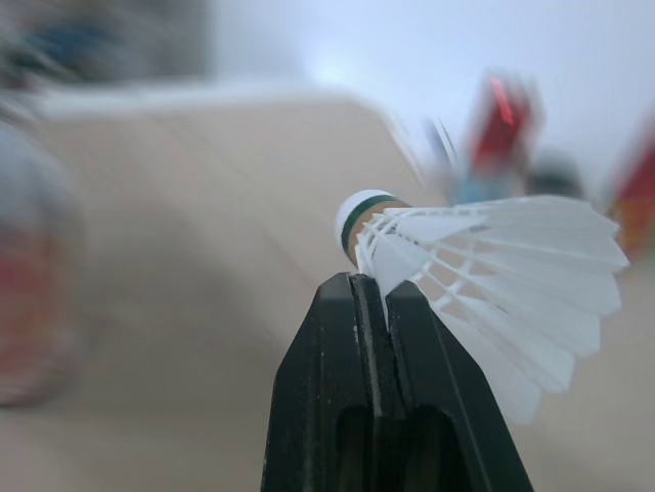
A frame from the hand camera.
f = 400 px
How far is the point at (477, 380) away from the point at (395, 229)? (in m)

0.051

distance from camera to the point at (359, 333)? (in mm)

67

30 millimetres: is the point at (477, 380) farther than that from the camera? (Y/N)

Y

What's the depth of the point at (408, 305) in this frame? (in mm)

73

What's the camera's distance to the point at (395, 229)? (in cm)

10.6

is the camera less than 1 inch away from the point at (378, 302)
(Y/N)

N

